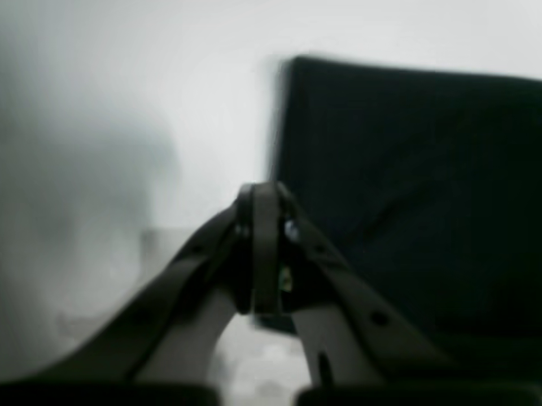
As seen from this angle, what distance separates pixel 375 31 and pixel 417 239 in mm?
125

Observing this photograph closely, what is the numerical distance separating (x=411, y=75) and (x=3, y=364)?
0.35 meters

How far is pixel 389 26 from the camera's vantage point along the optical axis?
17.7cm

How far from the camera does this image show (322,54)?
183mm

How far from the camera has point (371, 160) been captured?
18.5 cm

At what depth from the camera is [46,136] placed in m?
0.22

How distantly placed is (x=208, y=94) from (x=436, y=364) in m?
0.19

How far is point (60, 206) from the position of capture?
0.22m

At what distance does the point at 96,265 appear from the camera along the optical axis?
21.3 centimetres

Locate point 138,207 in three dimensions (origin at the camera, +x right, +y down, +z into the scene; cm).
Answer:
(-9.1, 0.3, 20.6)

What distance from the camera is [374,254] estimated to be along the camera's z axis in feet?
0.62

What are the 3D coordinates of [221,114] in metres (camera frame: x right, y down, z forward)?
(-0.032, -0.056, 0.195)

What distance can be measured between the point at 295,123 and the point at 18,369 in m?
0.28

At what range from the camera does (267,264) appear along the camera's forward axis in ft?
0.32

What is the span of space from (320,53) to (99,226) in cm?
18.5

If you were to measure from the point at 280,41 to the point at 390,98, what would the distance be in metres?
0.07

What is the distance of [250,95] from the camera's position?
19.1 cm

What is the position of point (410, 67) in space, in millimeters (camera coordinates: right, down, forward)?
(79, -76, 176)
